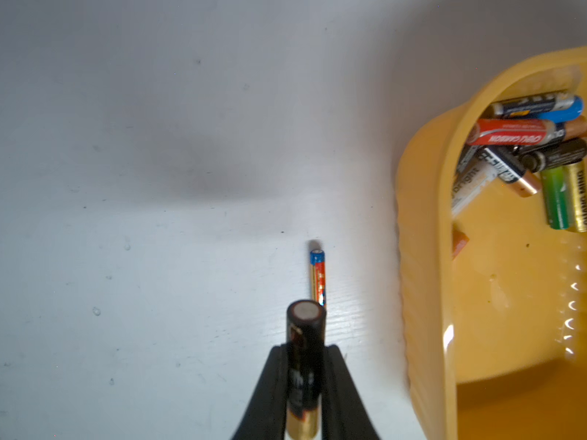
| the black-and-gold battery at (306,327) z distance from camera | 7.9 cm |
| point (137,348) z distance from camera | 17.0 cm |
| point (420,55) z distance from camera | 14.4 cm |
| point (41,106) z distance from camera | 14.1 cm |
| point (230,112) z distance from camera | 14.6 cm |
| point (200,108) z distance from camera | 14.5 cm |
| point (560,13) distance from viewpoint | 14.5 cm |
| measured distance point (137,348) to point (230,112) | 15.5 cm |
